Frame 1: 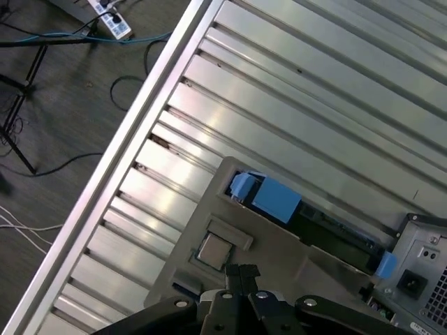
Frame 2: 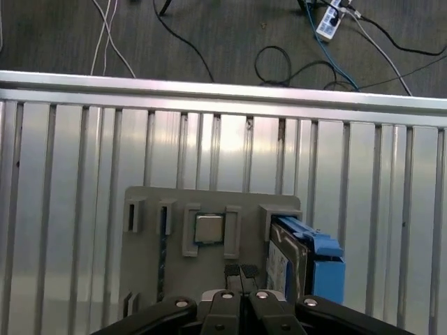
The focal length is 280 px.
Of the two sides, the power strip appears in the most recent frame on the right.
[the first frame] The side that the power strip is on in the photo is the left.
